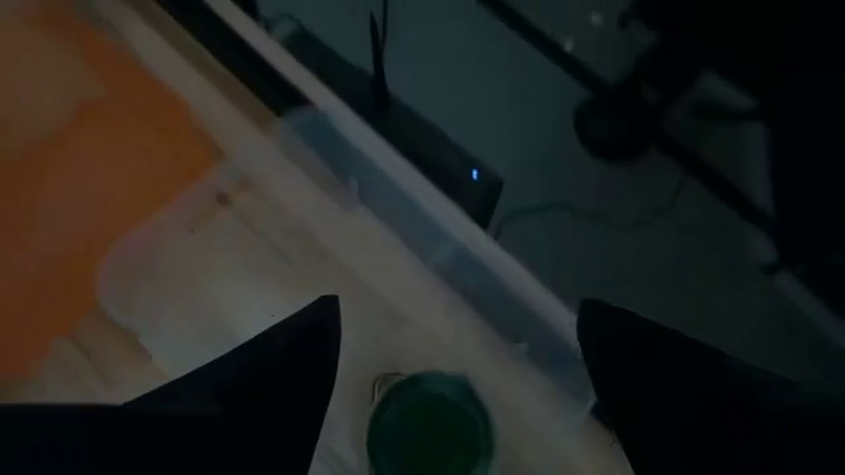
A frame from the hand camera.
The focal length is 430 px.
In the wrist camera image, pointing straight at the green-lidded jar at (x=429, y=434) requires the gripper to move down.
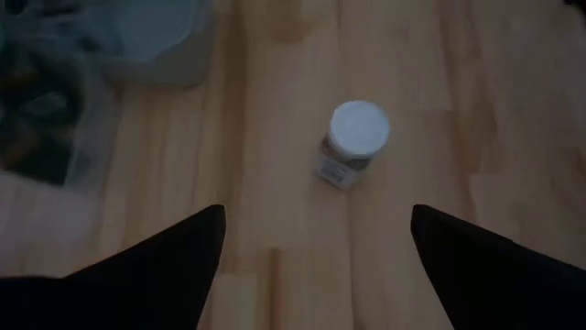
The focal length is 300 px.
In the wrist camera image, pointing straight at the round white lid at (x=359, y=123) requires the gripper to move up.
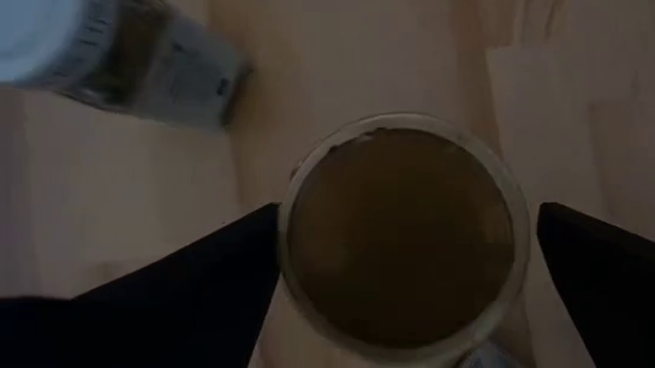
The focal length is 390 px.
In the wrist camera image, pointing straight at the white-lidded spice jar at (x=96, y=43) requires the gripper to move up.
